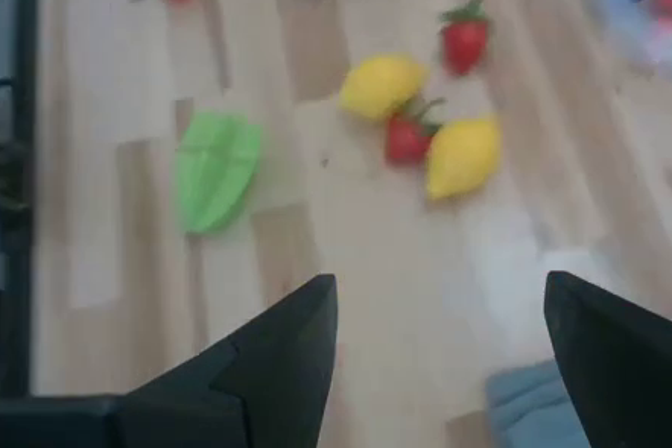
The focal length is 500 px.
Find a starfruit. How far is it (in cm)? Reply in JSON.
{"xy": [219, 170], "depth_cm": 30.3}
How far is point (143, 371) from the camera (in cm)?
29.5
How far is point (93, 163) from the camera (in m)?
0.344
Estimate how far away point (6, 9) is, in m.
0.393
